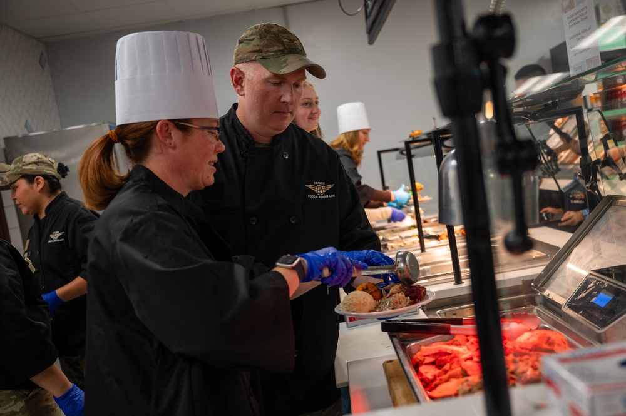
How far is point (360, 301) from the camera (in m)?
1.580
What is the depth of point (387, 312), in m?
1.579
